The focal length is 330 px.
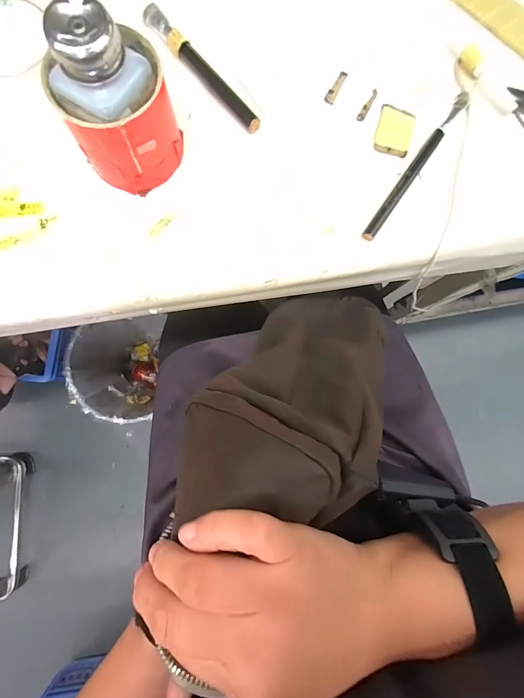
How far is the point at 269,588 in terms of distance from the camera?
5.75 inches

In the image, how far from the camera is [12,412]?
102.7 cm

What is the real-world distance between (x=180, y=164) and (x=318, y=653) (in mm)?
346

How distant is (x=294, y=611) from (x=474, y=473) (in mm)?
1600

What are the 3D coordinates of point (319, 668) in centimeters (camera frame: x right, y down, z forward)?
(2.7, 14.6, 15.1)

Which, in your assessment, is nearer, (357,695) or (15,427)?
(357,695)

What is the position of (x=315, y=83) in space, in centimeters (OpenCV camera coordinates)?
(4.6, -22.9, 28.5)

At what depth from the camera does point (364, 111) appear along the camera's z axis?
28.2 cm

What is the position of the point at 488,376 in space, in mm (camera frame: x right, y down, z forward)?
(962, 118, 1403)

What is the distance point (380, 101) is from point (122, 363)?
0.880 meters

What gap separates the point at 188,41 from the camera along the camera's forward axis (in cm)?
29.2

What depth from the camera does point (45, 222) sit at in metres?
0.278

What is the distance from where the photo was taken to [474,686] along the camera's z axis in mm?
147

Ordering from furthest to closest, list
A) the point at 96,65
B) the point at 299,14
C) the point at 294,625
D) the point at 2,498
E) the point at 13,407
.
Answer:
1. the point at 2,498
2. the point at 13,407
3. the point at 299,14
4. the point at 96,65
5. the point at 294,625

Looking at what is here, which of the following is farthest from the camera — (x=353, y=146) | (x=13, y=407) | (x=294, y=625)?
(x=13, y=407)

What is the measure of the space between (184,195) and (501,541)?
1.085 ft

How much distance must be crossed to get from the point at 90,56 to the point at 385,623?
35.5 centimetres

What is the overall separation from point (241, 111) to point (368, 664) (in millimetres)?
389

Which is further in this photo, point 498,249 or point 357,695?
point 498,249

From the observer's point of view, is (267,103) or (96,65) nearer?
(96,65)

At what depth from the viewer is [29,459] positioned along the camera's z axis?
1.002 metres

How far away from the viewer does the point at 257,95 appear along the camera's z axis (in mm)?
287

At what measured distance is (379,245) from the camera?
272mm
